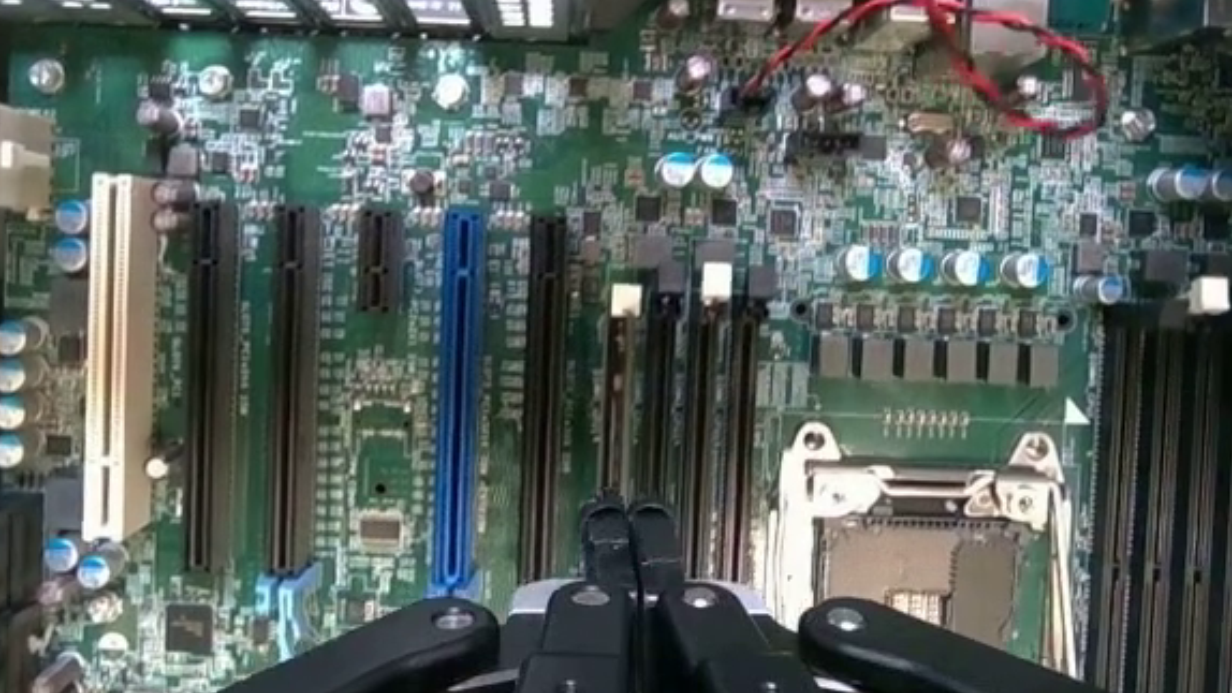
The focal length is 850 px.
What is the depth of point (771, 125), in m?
0.208
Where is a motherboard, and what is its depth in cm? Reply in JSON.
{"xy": [361, 301], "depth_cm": 20.0}
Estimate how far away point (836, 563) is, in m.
0.209
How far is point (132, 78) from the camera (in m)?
0.207
